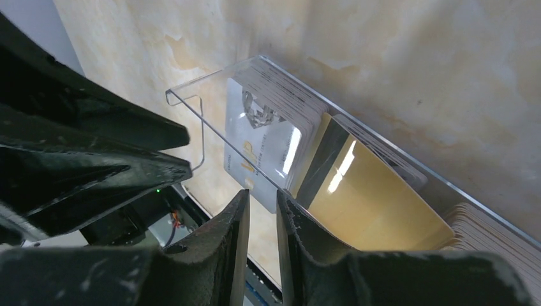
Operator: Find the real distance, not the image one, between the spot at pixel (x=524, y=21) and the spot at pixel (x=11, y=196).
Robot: about 206 millimetres
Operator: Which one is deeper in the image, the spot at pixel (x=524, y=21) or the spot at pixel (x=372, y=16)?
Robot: the spot at pixel (x=372, y=16)
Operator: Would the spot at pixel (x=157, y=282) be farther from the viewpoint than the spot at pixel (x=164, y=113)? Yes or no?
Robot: no
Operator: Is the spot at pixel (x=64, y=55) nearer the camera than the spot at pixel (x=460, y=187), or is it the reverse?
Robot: the spot at pixel (x=460, y=187)
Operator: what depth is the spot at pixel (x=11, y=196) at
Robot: about 123 millimetres
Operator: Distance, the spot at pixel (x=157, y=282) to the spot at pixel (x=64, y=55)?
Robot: about 665 millimetres
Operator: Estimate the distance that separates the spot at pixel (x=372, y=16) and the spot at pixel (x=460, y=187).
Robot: about 84 millimetres
